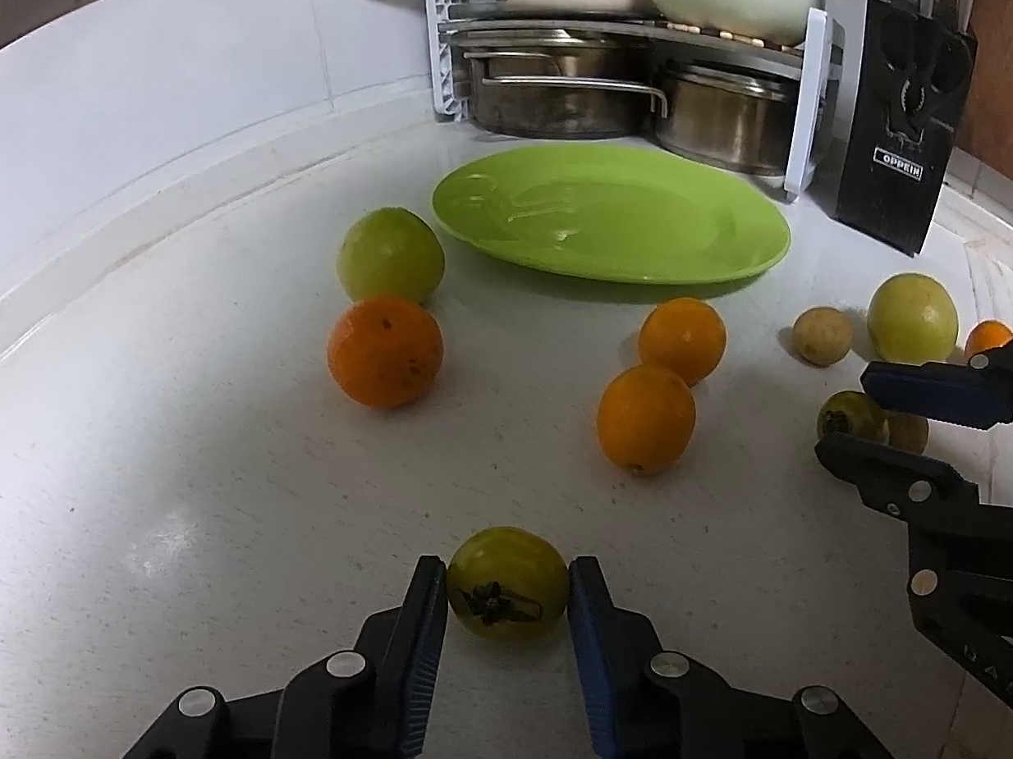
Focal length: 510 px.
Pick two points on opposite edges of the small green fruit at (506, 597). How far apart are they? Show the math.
Real size ~ 2.6 cm
Edges: (503, 641), (512, 527)
Apparent size = sqrt((512 - 503)**2 + (641 - 527)**2) = 114 px
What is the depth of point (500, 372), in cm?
19.7
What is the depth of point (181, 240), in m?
0.333
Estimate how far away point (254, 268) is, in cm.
27.7
